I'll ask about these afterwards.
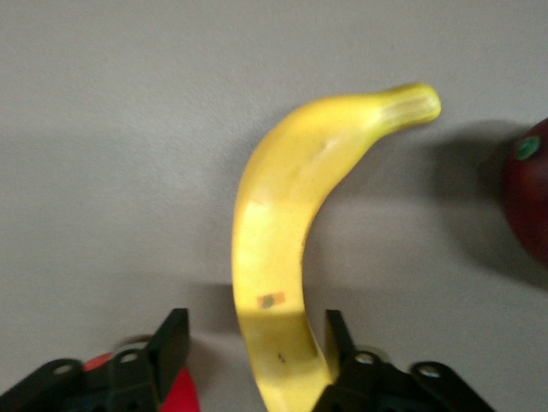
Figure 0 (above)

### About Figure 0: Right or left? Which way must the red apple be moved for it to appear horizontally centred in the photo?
Left.

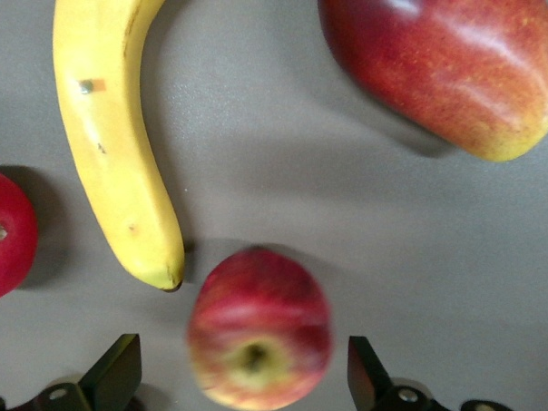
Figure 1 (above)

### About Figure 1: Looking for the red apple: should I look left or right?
Left.

